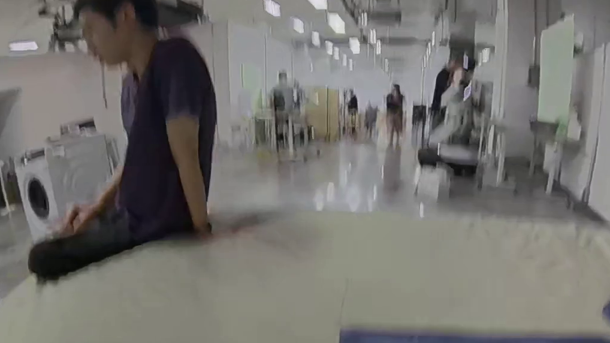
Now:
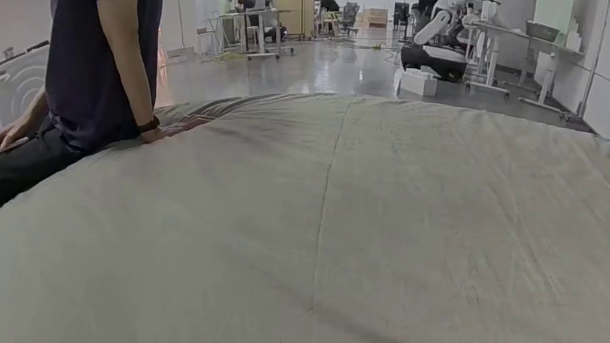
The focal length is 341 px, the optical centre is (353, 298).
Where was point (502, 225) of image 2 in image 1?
[477, 314]
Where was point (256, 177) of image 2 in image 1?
[298, 280]
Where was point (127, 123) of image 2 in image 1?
[185, 222]
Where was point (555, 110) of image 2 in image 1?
[562, 198]
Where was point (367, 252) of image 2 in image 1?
[376, 336]
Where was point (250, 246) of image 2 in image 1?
[296, 329]
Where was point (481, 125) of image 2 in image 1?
[473, 232]
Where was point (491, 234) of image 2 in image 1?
[467, 321]
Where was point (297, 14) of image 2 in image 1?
[323, 116]
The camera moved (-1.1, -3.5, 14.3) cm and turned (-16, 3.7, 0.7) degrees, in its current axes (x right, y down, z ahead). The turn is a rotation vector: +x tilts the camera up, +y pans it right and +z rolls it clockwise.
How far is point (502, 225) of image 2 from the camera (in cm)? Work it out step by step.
In image 1: (477, 314)
Lens distortion: too large to triangulate
Depth: about 35.3 cm
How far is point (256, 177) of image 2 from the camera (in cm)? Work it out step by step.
In image 1: (298, 280)
Lens distortion: too large to triangulate
Depth: about 40.6 cm
